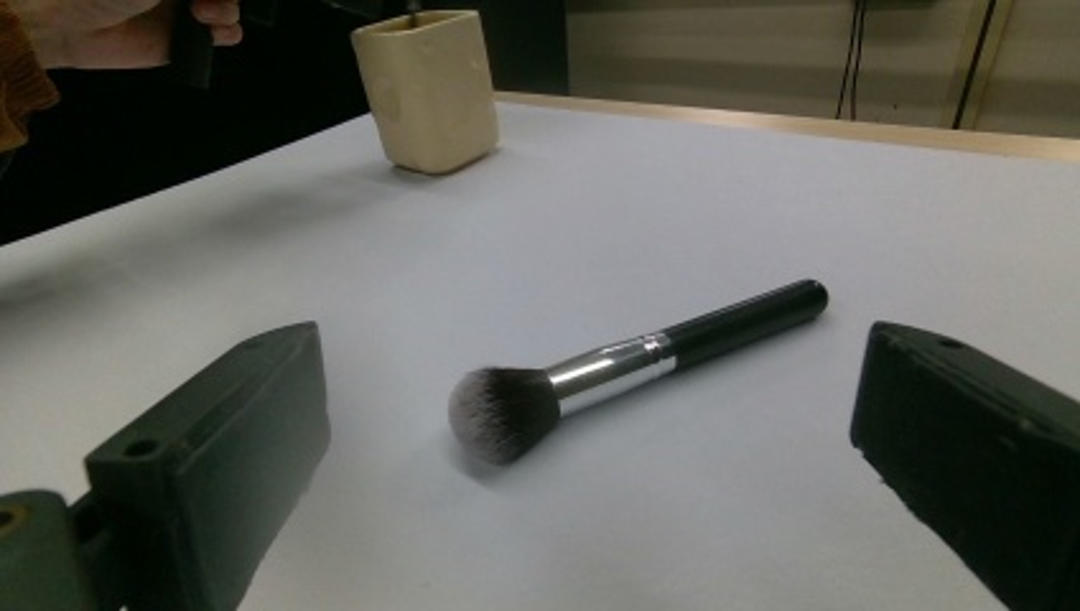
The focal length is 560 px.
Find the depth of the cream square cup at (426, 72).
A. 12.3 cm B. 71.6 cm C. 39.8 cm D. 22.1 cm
C
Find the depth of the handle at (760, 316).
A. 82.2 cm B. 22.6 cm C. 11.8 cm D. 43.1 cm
B
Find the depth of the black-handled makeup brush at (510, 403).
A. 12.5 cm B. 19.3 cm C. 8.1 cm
B
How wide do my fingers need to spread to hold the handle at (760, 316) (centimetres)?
1.7 cm.
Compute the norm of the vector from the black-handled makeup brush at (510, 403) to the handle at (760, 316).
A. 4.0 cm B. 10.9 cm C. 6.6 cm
B
